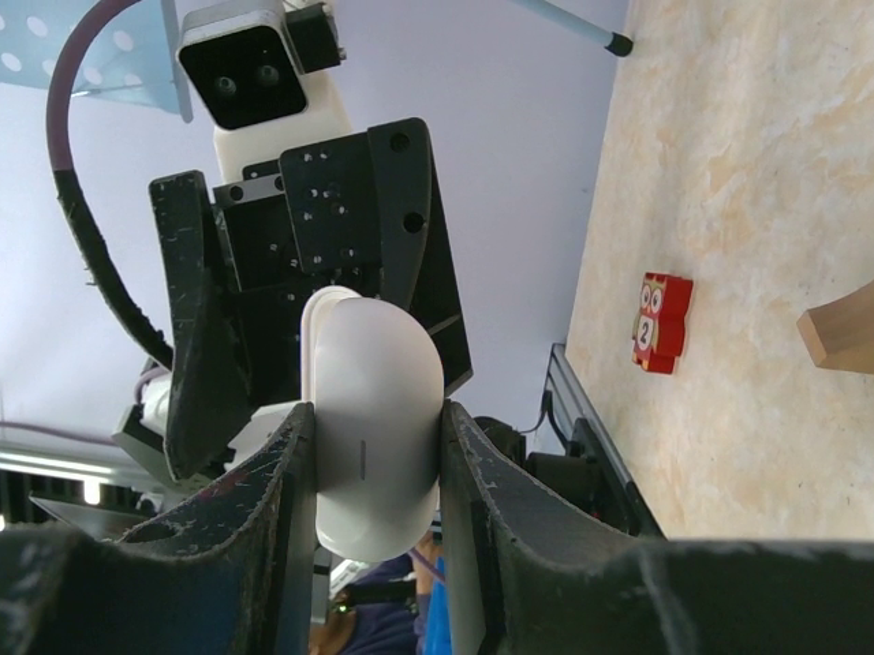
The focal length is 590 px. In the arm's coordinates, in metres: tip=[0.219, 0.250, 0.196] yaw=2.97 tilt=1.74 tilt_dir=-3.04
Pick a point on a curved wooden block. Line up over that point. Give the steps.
Curved wooden block: at (861, 330)
Where the gripper would land: right of the picture
Gap right in the picture ≈ 0.079 m (measured parallel to the ground, though from here the point appears left of the landing spot)
Gap up in the picture ≈ 0.054 m
Picture right, in the arm's axes = (cos(yaw), sin(yaw)) = (cos(2.97), sin(2.97)) = (-0.985, 0.171)
Picture up, in the arm's axes = (-sin(yaw), cos(yaw)) = (-0.171, -0.985)
Move = gap right × picture right + gap up × picture up = 0.079 × (-0.985, 0.171) + 0.054 × (-0.171, -0.985) = (-0.087, -0.040) m
Target = tip + move = (0.219, 0.250) + (-0.087, -0.040) = (0.132, 0.210) m
Length of the move = √((-0.087)² + (-0.040)²) = 0.096 m
Lined up before the move (within 0.02 m)? 0.096 ≥ 0.02, so no
